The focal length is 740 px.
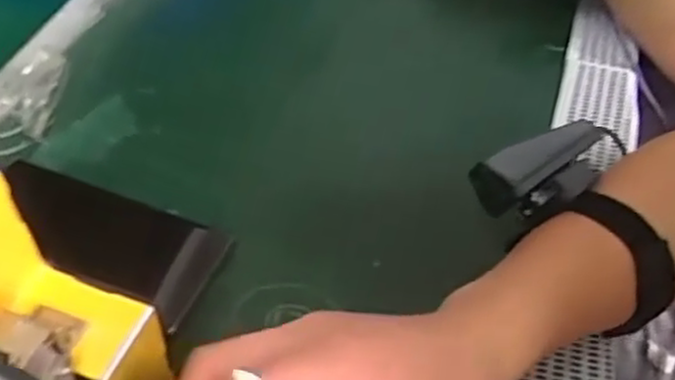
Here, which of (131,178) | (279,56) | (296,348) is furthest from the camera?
(279,56)

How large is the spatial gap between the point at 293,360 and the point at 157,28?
37.5 cm

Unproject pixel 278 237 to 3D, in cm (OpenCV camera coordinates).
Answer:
(-3.5, 2.9, 44.0)

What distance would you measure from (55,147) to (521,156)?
306 millimetres

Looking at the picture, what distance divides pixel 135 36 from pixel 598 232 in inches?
14.60

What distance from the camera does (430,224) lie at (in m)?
0.456

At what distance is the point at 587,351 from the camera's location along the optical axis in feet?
1.184

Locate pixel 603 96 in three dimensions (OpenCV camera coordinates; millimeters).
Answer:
(199, -70, 549)

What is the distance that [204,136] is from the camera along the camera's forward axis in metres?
0.509

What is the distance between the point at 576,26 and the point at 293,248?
0.311 metres

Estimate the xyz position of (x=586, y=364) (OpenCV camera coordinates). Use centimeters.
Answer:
(12.2, 8.6, 36.1)

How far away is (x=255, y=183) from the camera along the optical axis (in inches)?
18.91

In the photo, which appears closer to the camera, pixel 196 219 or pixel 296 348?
pixel 296 348

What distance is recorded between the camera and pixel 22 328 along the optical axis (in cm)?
28.4

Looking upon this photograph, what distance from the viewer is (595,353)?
0.361m

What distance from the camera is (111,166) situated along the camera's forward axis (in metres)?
0.479

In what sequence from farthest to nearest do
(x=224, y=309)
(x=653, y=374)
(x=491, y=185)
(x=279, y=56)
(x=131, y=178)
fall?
(x=279, y=56) > (x=653, y=374) > (x=131, y=178) > (x=224, y=309) > (x=491, y=185)

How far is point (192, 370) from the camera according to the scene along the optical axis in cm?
27.8

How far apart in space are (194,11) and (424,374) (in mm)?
403

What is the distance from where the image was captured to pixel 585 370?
1.181 feet

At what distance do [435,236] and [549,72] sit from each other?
0.678 ft

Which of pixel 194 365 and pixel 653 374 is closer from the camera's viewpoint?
pixel 194 365

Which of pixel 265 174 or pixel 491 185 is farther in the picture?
pixel 265 174
